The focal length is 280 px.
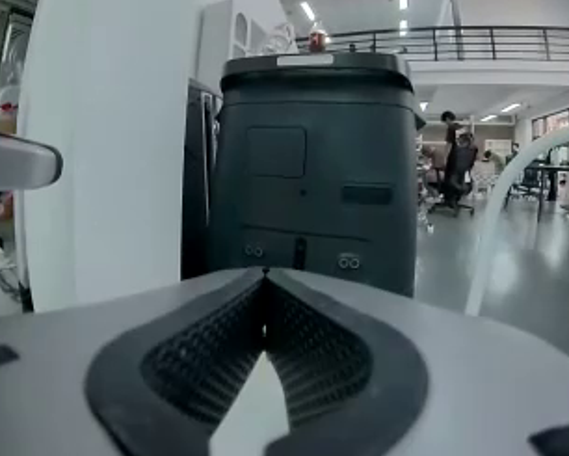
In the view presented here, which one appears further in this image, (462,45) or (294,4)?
(294,4)

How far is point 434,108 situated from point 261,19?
475.4 cm

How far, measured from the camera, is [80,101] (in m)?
0.32

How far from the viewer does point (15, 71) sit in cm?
140.7

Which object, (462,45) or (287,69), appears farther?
(462,45)

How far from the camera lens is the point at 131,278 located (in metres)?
0.49

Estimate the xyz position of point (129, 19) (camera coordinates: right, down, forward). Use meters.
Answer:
(-0.260, -0.324, 0.332)

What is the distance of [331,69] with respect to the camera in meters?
0.54

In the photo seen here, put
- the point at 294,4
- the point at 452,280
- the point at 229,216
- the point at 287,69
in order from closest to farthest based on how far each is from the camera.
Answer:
1. the point at 287,69
2. the point at 229,216
3. the point at 452,280
4. the point at 294,4

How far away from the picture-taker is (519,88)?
386.8cm

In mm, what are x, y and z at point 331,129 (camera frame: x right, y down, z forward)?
(112, -221, 612)

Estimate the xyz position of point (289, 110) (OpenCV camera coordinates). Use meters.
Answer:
(0.013, -0.274, 0.623)

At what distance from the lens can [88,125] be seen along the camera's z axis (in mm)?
338

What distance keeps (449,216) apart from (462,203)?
31.89 inches

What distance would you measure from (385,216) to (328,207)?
0.14 m

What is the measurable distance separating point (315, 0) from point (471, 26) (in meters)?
3.29

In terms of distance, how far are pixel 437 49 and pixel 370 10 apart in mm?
1649

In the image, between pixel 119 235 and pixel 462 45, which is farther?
pixel 462 45

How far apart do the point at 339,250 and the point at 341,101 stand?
1.143ft

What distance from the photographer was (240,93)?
0.65 meters

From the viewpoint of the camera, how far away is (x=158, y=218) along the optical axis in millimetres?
520

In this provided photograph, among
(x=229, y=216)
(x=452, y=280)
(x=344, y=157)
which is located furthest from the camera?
(x=452, y=280)

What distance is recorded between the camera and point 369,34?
182.14 inches
